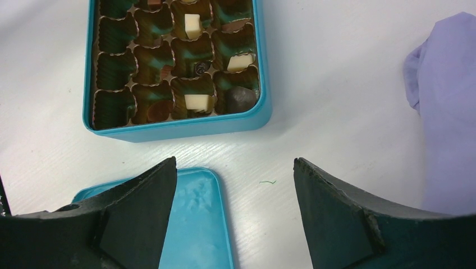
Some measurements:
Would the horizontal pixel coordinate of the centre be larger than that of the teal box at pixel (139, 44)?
Yes.
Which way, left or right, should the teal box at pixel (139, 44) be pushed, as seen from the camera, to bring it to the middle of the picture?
Right.
